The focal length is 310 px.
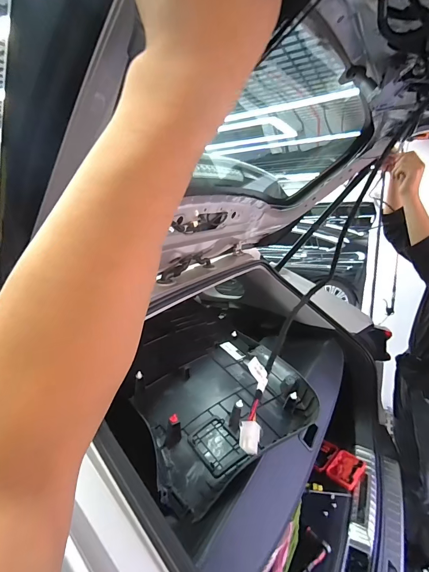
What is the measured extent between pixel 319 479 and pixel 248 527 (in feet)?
2.358

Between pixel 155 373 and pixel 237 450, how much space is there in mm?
312

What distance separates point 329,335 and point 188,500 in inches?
37.13

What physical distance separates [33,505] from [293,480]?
2.682ft

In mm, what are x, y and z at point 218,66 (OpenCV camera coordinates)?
(2, -108, 153)

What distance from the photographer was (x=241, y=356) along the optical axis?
3.571 ft

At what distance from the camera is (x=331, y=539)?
3.404 feet

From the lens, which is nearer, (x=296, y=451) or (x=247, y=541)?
(x=247, y=541)

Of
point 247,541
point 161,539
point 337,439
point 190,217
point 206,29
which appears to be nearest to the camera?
point 206,29

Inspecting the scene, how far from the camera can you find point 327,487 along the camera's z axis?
1206 millimetres

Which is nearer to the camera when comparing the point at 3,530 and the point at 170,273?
the point at 3,530

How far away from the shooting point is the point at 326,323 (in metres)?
1.393

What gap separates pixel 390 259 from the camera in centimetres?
232.2

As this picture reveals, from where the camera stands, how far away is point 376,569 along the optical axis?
38.14 inches

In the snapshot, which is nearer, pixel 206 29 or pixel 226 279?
pixel 206 29

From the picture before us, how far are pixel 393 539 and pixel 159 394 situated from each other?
3.255 feet

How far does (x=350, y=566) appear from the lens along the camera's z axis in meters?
0.972

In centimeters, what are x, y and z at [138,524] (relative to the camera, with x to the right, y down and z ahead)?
(-12.5, 39.0, 50.6)

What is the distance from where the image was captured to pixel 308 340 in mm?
1520

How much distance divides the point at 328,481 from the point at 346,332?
1.985 ft

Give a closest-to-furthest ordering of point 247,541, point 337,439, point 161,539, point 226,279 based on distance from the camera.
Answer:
point 161,539
point 247,541
point 226,279
point 337,439

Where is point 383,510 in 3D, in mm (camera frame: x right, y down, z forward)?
(637, 847, 1167)

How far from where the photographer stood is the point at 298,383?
0.997 meters
